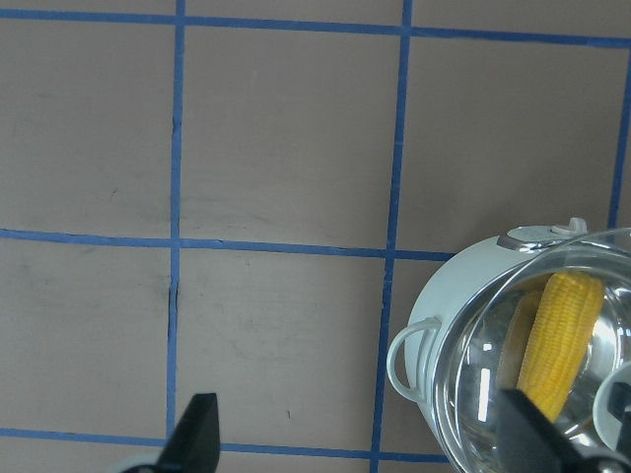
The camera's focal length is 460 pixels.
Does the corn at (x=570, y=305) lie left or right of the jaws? right
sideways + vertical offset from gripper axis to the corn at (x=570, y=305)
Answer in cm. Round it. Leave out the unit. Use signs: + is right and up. 22, -3
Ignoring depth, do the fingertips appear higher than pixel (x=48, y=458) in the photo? yes
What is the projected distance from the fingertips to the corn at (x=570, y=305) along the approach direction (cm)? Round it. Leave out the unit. 25
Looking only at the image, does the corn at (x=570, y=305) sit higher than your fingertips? yes
